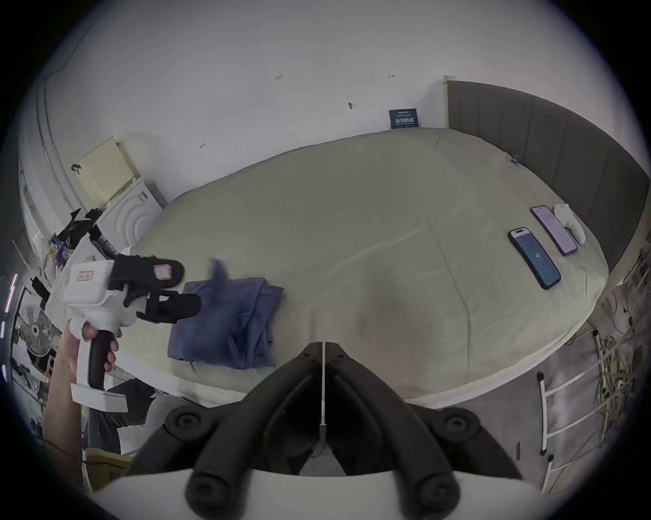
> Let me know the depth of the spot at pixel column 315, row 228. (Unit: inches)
17.4 in
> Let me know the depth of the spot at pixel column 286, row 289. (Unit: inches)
13.7 in
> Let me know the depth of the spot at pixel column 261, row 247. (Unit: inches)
17.6 in
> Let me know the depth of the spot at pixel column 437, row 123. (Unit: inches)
34.4 in
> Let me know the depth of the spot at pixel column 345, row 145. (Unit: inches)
33.1 in
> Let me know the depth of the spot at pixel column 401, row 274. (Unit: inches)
12.2 in
